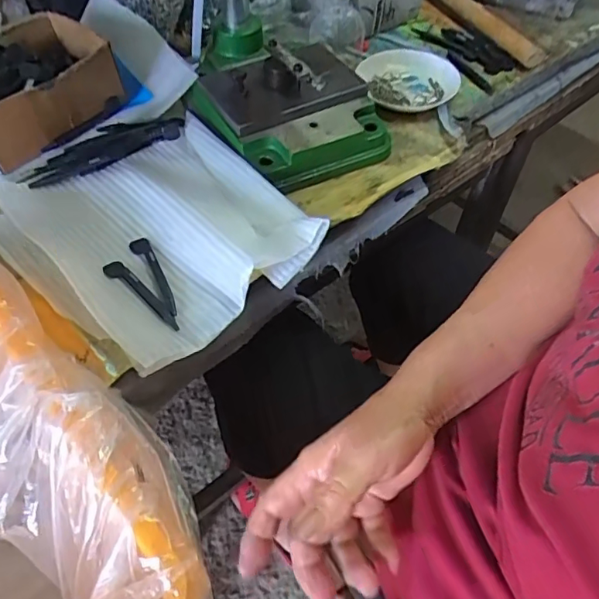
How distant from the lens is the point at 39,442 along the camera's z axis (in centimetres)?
34.6

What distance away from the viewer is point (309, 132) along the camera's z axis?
1.663ft

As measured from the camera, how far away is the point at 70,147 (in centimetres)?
53.4

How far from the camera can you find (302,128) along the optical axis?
0.508 m

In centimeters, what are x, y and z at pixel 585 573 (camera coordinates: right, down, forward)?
(10.9, 10.5, 20.7)

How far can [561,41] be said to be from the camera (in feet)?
2.160

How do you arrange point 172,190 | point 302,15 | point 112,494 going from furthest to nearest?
point 302,15 > point 172,190 > point 112,494

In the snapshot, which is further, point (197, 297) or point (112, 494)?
point (197, 297)

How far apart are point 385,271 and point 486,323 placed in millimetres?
514

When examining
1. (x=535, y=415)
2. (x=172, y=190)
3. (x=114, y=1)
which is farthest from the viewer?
(x=114, y=1)

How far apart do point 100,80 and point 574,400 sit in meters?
0.519

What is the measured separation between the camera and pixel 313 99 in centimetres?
52.3

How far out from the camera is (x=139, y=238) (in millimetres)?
481

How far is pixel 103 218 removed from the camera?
48.8 centimetres

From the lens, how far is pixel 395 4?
64.9 cm

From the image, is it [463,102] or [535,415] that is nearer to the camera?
[535,415]

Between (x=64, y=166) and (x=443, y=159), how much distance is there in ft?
1.225

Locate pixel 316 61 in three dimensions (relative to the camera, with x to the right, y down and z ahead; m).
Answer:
(0.017, -0.246, 0.561)

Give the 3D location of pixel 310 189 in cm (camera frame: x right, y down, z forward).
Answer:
(1.1, -10.5, 52.2)

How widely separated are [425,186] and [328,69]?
153mm

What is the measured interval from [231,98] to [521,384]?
0.364 m

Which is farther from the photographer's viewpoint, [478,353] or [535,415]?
[478,353]

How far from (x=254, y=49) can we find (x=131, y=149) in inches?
6.66
